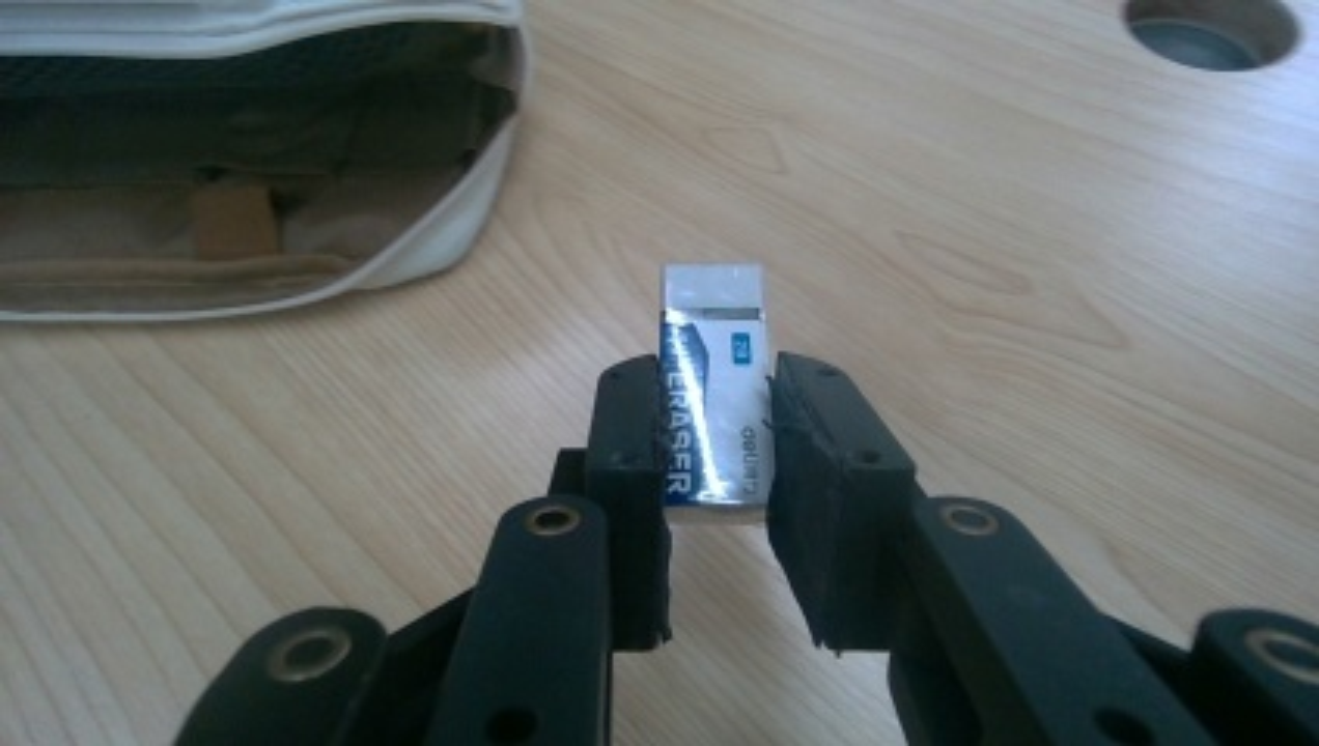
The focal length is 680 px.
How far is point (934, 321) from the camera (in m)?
0.170
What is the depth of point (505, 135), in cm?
18.8
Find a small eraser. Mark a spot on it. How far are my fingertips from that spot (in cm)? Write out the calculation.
Where the fingertips would meet: pixel (711, 411), depth: about 11.2 cm
Small eraser: pixel (713, 408), depth: about 9.0 cm
Forward = object depth - fingertip depth = 9.0 - 11.2 = -2.2 cm
Right of the fingertips: about -0.1 cm
Down from the fingertips: about -0.2 cm
Total distance = sqrt(forward^2 + right^2 + down^2) = sqrt((-2.2)^2 + (-0.1)^2 + (-0.2)^2) = 2.2 cm
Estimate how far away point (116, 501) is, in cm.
16.5
